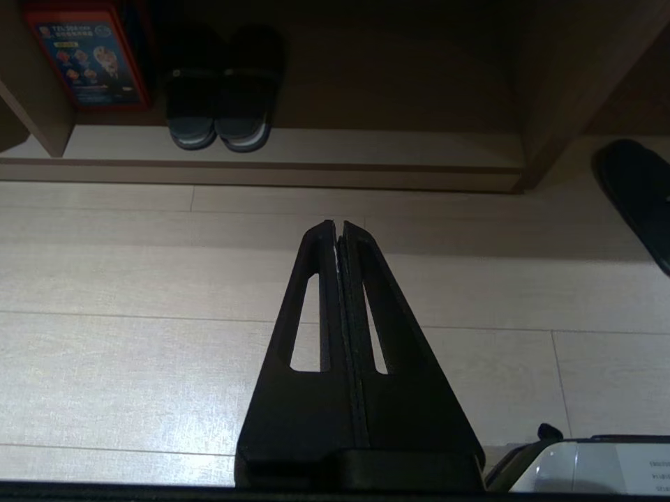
At which pixel can you see any slippers, and how far away, in inches? -> <659, 208>, 32 inches
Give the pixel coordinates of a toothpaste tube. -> No toothpaste tube in view.
Any shoe shelf in view? -> Yes.
